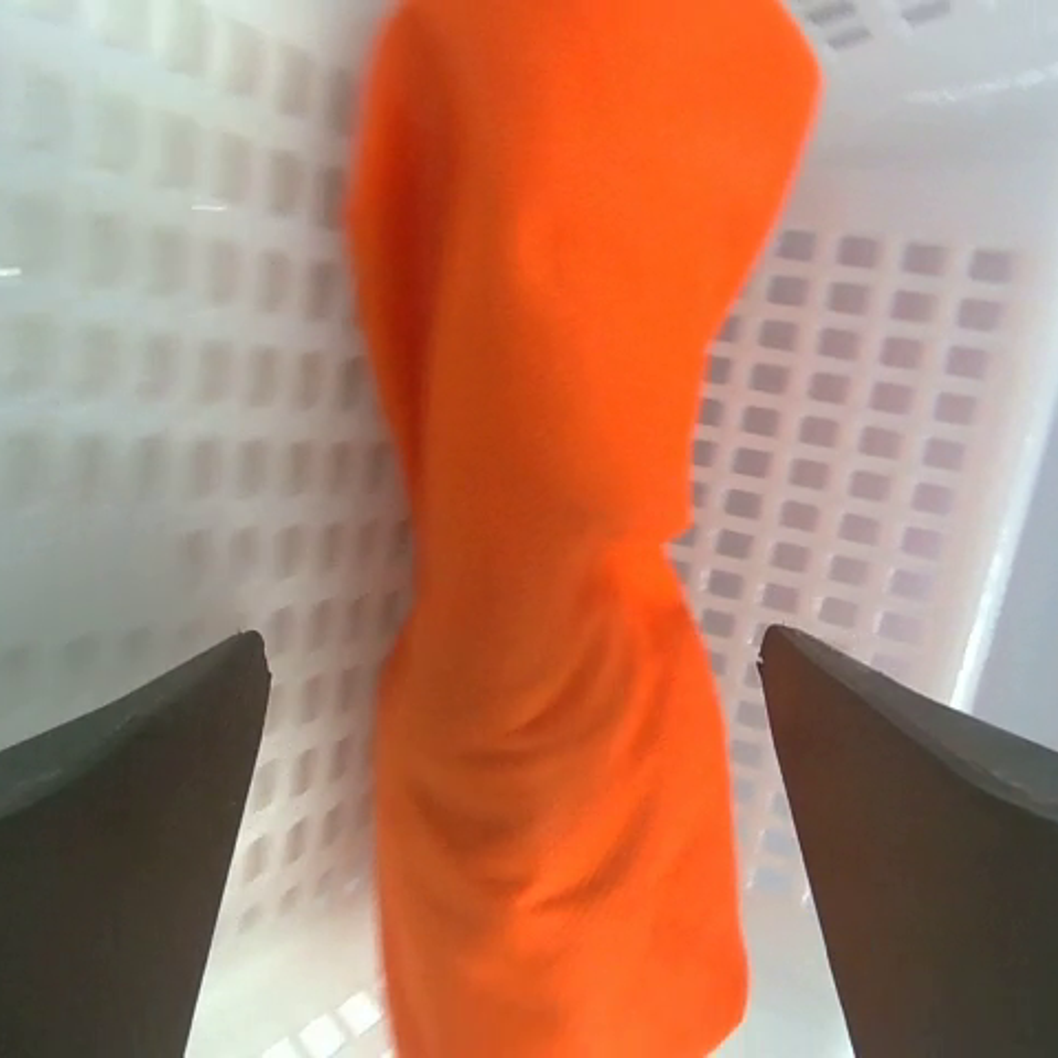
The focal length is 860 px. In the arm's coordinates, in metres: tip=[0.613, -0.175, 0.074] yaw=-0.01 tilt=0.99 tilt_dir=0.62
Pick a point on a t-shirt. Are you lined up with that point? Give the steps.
T-shirt: at (563, 441)
Spot straight below the gripper: (513, 634)
Offset right in the picture ≈ 0.006 m
Offset up in the picture ≈ 0.035 m
Picture right, in the arm's axes = (cos(yaw), sin(yaw)) = (cos(-0.01), sin(-0.01)) = (1.000, -0.010)
Picture up, in the arm's axes = (-sin(yaw), cos(yaw)) = (0.010, 1.000)
Move = offset right × picture right + offset up × picture up = 0.006 × (1.000, -0.010) + 0.035 × (0.010, 1.000) = (0.006, 0.035) m
Target = tip + move = (0.613, -0.175) + (0.006, 0.035) = (0.619, -0.140) m
Length of the move = √(0.006² + 0.035²) = 0.036 m
Lined up (within 0.02 m)? 0.036 ≥ 0.02, so no
